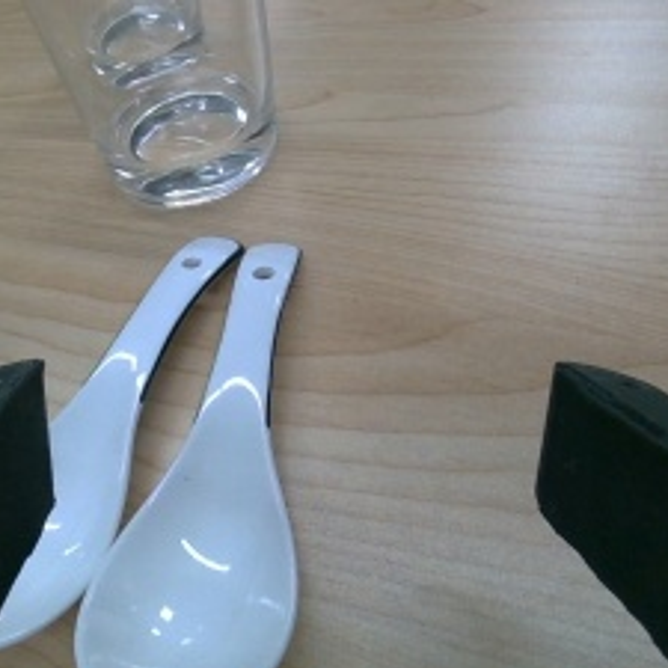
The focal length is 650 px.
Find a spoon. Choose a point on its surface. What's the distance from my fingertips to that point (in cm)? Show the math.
Where the fingertips would meet: pixel (291, 405), depth: about 11.2 cm
Spoon: pixel (93, 426), depth: about 16.4 cm
Ahead = object depth - fingertip depth = 16.4 - 11.2 = 5.2 cm
Right of the fingertips: about -4.6 cm
Down from the fingertips: about 0.9 cm
Total distance = sqrt(ahead^2 + right^2 + down^2) = sqrt(5.2^2 + (-4.6)^2 + 0.9^2) = 7.0 cm
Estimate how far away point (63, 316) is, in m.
0.205
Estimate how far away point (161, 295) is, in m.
0.183
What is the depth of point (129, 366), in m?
0.170
